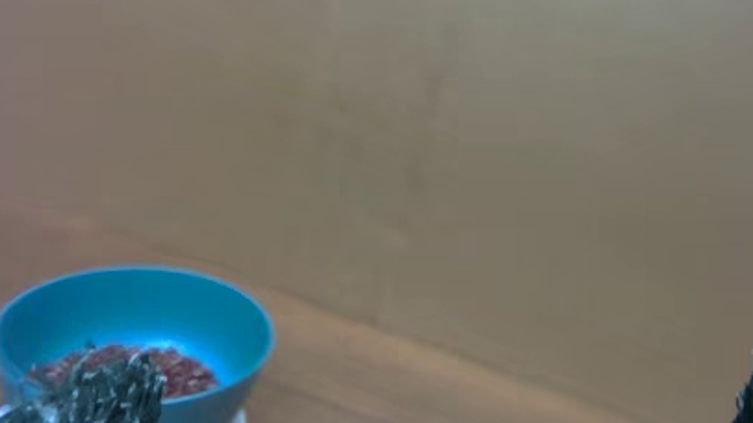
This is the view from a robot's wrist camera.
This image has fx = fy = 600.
Q: What is the projected distance from the fingertips to the bowl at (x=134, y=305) along the approach direction? In cm, please.
A: Around 30.5cm
Q: Does the bowl appear on the right-hand side relative to the gripper? Write 1 for yes and 0 for no.
A: 0
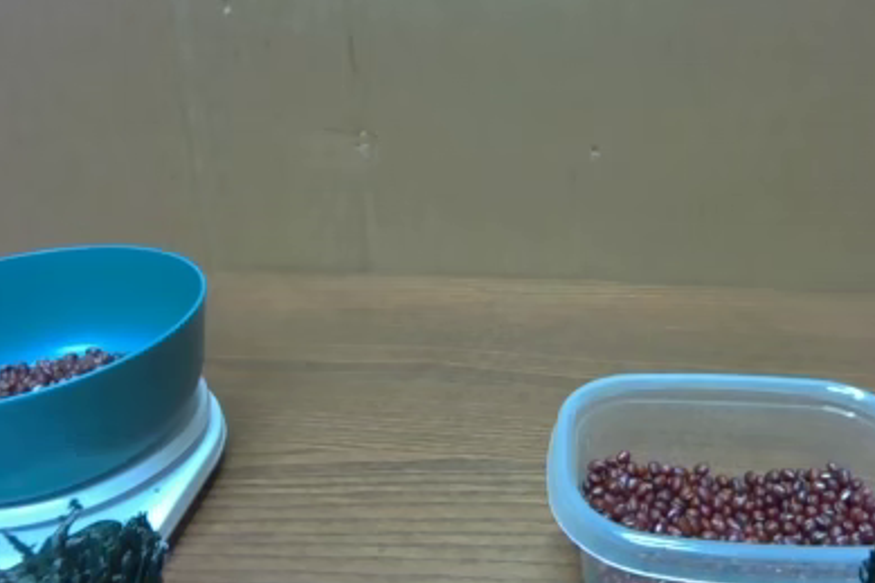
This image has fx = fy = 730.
Q: What is the projected distance from the fingertips to the bowl at (x=43, y=305) along the approach direction? In cm, please.
A: Around 30.0cm
Q: Does the bowl at (x=43, y=305) appear on the right-hand side relative to the gripper? Write 1 for yes and 0 for no.
A: 0
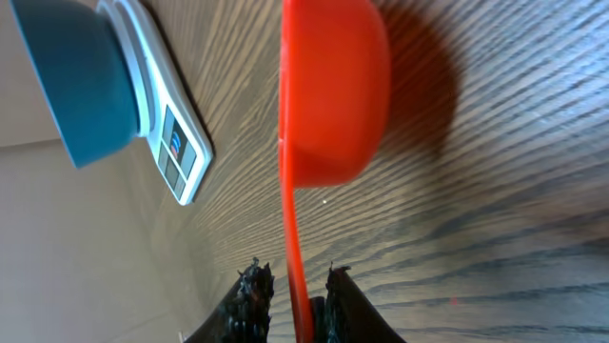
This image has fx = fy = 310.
Q: What is the projected distance from the fingertips to the white scale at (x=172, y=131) along the approach direction? In cm, please.
A: Around 20.7cm
Q: Does the white scale appear on the right-hand side relative to the gripper? Write 1 for yes and 0 for no.
A: 0
